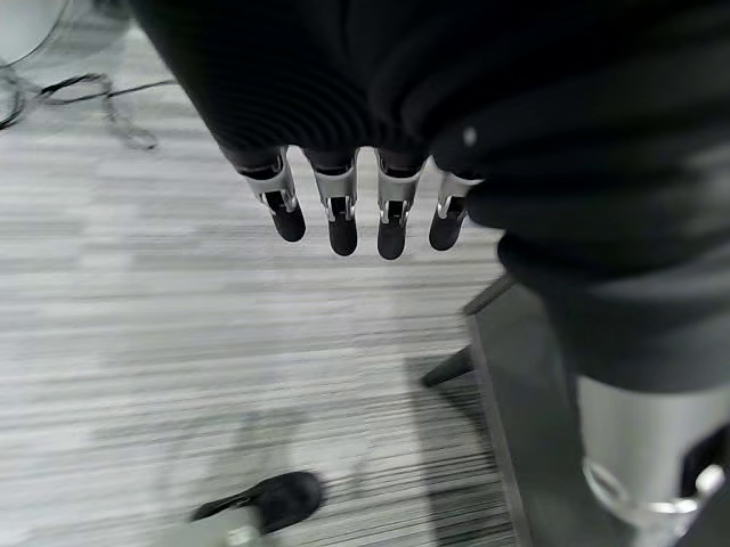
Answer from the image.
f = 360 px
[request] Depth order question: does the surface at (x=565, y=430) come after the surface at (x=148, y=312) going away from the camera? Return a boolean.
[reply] False
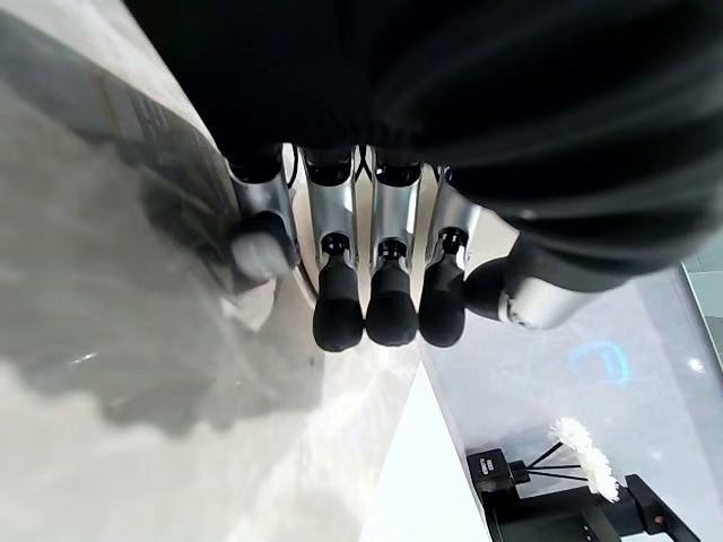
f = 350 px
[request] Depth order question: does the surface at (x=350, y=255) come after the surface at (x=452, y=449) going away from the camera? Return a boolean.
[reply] False
